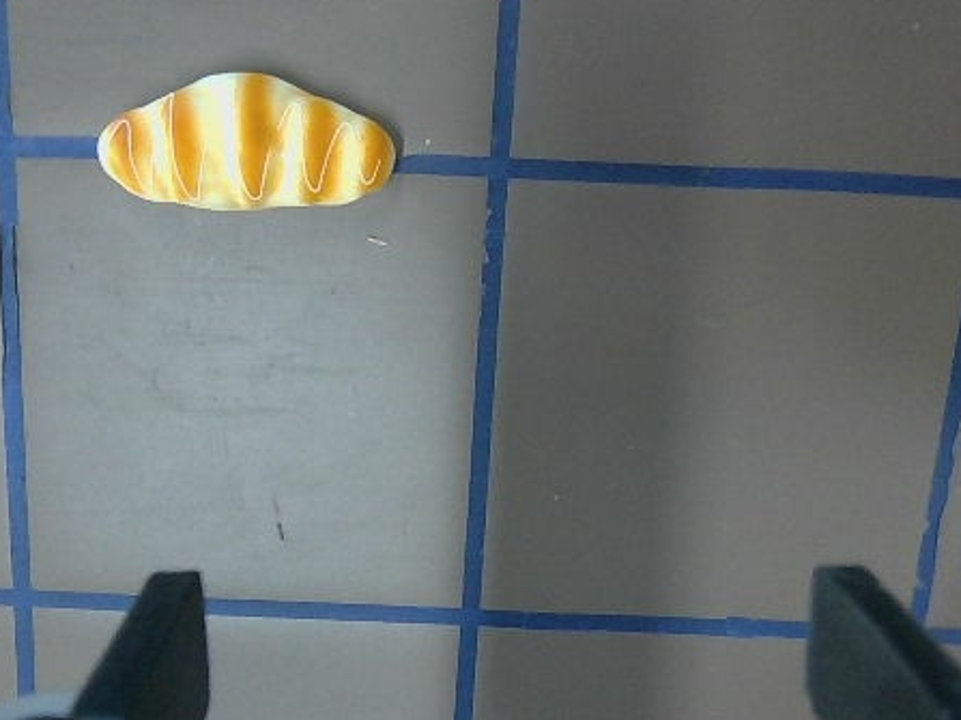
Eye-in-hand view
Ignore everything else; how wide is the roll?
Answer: It measures about 63 mm.
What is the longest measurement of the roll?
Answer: It measures roughly 135 mm.
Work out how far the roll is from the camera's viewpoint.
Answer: Approximately 461 mm.
